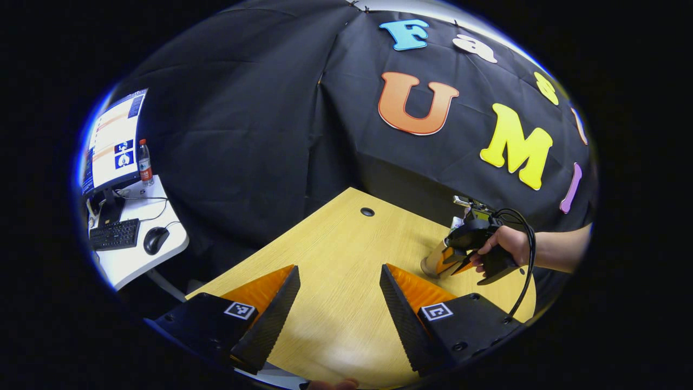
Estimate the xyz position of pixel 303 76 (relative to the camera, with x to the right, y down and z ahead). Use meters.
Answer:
(-0.165, -0.533, 0.497)

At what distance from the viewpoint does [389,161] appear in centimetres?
61.5

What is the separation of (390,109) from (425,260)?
1.955 feet

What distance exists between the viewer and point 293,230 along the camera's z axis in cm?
40.7

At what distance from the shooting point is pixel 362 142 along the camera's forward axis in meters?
0.633

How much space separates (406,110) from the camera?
53.5 cm

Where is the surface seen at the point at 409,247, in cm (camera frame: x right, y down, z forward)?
(18.4, 16.8, 45.4)

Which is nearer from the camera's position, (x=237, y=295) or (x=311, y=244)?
(x=237, y=295)

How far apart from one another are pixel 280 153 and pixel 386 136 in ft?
1.331

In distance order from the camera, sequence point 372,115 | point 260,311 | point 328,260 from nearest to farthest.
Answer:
point 260,311, point 328,260, point 372,115

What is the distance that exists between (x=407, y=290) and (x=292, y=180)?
2.137 feet

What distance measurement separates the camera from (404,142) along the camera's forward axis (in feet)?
1.879

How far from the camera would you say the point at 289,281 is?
0.377ft

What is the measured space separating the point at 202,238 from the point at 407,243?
0.847 m

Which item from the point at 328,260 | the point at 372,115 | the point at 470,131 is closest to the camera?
the point at 328,260

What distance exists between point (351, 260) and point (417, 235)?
0.264 m

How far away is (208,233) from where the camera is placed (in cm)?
56.5

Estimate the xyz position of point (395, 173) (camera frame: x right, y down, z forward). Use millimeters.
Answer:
(185, -101, 619)

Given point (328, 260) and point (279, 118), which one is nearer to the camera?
point (328, 260)

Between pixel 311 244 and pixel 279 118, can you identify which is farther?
pixel 279 118

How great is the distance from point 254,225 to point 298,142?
435 millimetres

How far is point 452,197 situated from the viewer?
55.5 cm

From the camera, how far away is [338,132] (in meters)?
0.645
